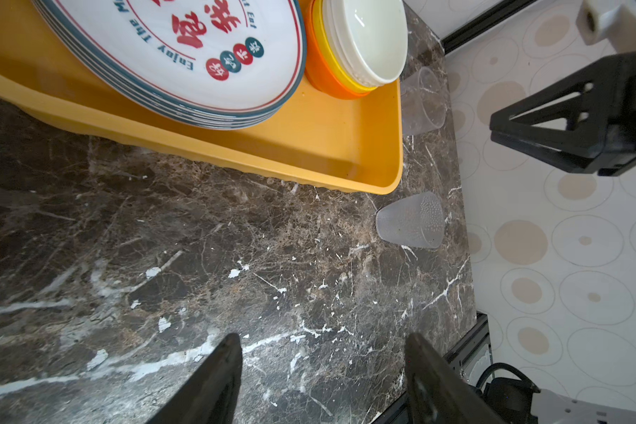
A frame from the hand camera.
Q1. On the screen, which way vertically is the orange bowl at (x=320, y=75) from the mustard-yellow plastic bin at (x=329, y=143)? Up or down?
A1. Up.

Q2. As pictured, is the off-white bowl at (x=369, y=22) to the right or the left of the gripper fingers?
A2. Right.

Q3. Using the off-white bowl at (x=369, y=22) as the anchor, which vertical direction in the image is the yellow bowl at (x=353, y=86)? Answer up or down.
A3. Down.

